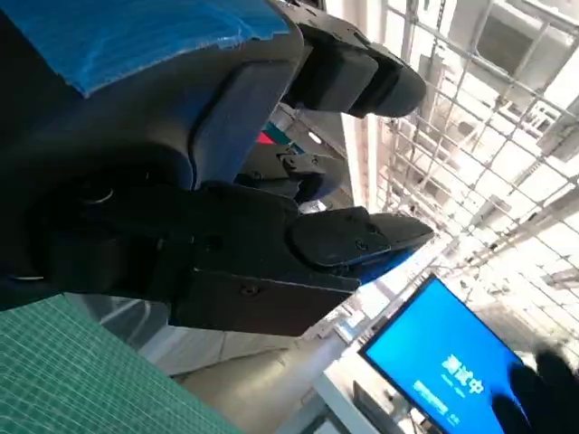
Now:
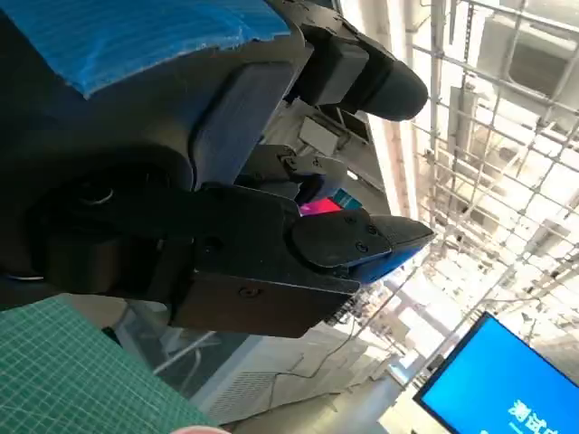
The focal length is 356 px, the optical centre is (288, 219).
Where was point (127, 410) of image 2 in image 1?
[53, 354]
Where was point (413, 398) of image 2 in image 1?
[358, 352]
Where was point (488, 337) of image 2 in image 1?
[431, 298]
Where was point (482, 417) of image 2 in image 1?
[418, 369]
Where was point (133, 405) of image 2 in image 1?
[61, 348]
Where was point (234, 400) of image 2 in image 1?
[184, 352]
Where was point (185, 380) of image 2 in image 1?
[134, 331]
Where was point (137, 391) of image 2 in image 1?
[67, 334]
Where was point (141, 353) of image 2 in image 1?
[86, 303]
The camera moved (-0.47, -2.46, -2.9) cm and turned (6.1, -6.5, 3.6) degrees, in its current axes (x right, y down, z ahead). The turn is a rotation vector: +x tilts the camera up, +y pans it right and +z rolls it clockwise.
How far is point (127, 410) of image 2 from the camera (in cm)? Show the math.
In image 1: (53, 354)
Lens distortion: small
Corrected for the turn = (53, 354) rotated by (-6.1, 6.5, -3.6) degrees = (107, 402)
Disparity in x = 107 - 127 = -20 px
Pixels from centre = 107 - 288 = -181 px
Depth = (focal length * move right - pixels from centre * move ahead) / disparity = (356 * (-0.47) - (-181) * (-2.9)) / (-20) = (-167.32 - 524.9) / (-20) = -692.22 / (-20) = 34.6 cm
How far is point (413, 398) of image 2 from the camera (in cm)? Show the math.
In image 1: (358, 352)
Lens distortion: small
Corrected for the turn = (358, 352) rotated by (-6.1, 6.5, -3.6) degrees = (416, 396)
Disparity in x = 416 - 413 = 3 px, too small to triangulate
Depth by eye ~ 104.0 cm
